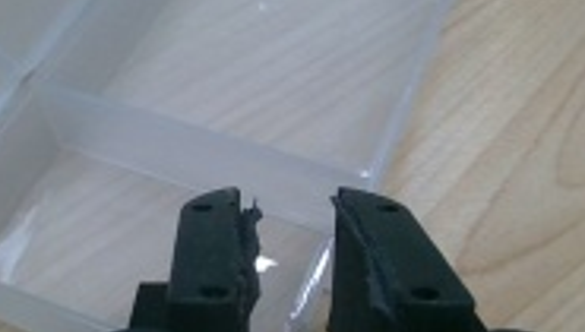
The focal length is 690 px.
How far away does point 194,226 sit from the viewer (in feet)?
0.293

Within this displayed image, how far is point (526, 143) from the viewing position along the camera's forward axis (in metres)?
0.152

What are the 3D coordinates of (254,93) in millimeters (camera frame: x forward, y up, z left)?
(160, 17, 9)

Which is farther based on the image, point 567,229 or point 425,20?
point 425,20

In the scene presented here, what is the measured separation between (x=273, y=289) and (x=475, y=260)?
42mm

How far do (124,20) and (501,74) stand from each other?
9.2 centimetres

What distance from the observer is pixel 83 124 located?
149 millimetres

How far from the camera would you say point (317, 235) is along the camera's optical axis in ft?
0.414

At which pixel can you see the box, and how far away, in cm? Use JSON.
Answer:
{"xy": [216, 52], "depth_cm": 16.8}

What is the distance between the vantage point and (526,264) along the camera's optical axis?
13.4 centimetres

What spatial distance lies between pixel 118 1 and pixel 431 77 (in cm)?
8.1

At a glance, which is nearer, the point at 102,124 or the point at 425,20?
the point at 102,124

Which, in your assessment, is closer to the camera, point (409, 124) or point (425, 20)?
point (409, 124)

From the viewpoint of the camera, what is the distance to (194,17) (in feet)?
0.574

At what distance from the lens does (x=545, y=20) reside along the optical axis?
0.576 ft

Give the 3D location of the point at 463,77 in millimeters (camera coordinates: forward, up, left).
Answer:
(164, 20, -38)

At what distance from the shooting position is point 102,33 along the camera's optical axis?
0.170 metres

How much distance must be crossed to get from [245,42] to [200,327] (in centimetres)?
10.8
